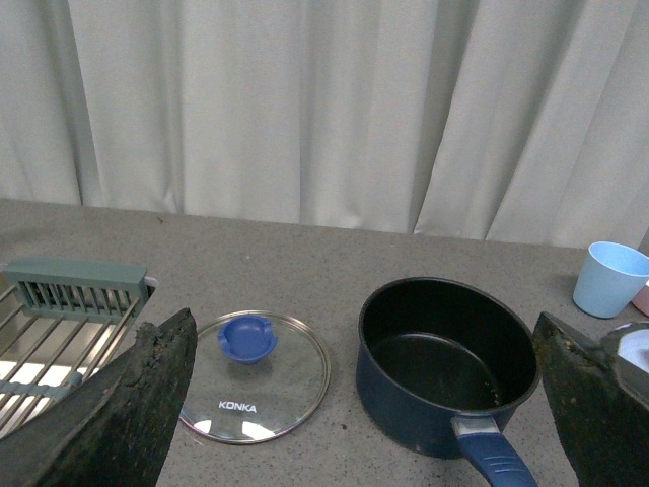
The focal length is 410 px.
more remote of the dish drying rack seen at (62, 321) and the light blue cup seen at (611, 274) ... the dish drying rack
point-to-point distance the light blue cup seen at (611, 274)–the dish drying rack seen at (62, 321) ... 762 mm
